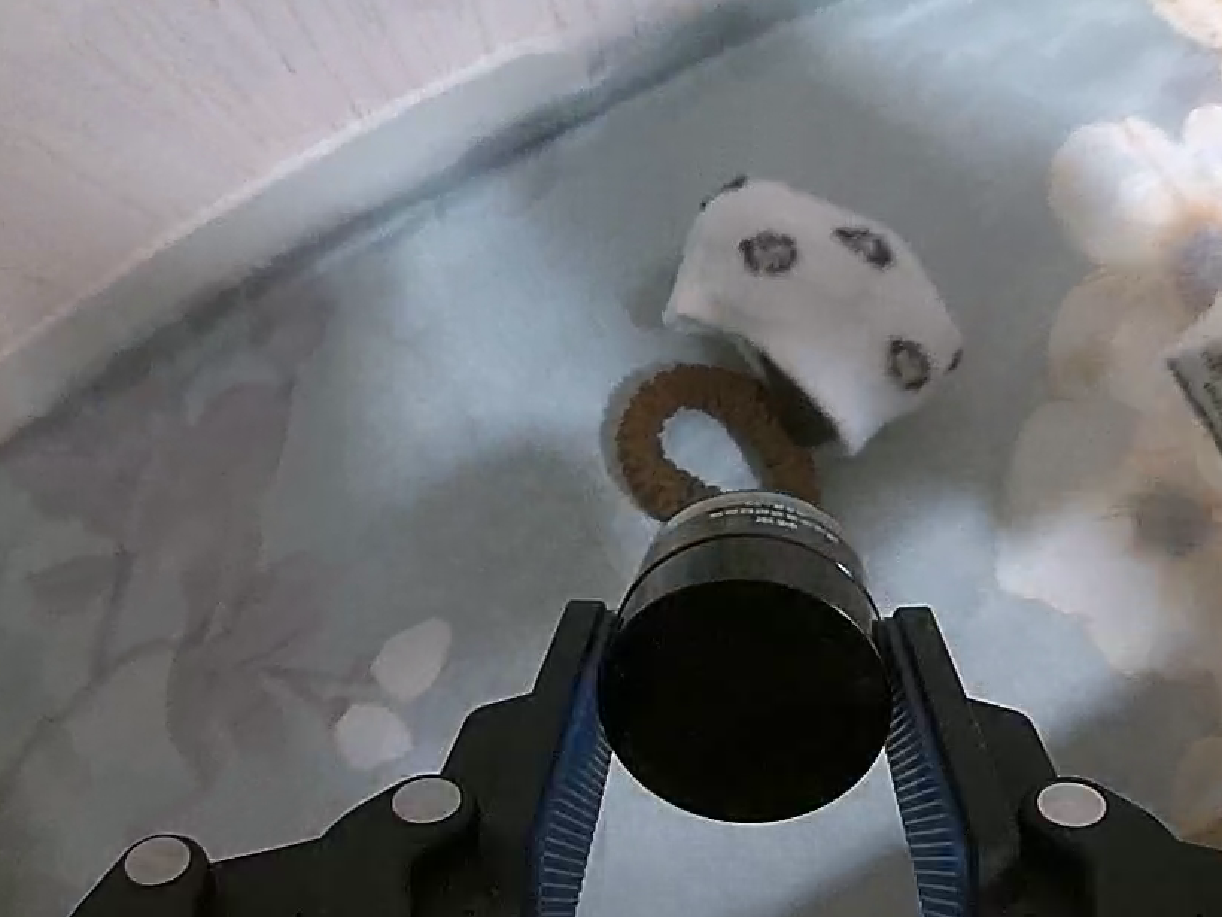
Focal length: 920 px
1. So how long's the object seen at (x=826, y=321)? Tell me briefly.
Roughly 7 centimeters at its longest.
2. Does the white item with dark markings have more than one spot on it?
yes, several
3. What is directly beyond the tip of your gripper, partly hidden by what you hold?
a fuzzy brown ring
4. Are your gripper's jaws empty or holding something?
holding something
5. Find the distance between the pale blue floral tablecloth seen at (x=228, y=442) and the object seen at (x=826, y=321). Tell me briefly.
My estimate is 17 centimeters.
